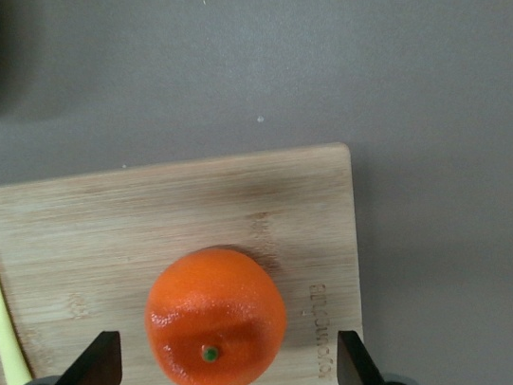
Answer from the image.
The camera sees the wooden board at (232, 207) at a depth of 0.220m.
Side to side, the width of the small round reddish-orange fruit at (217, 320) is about 0.070m.
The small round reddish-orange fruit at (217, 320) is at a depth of 0.174m.
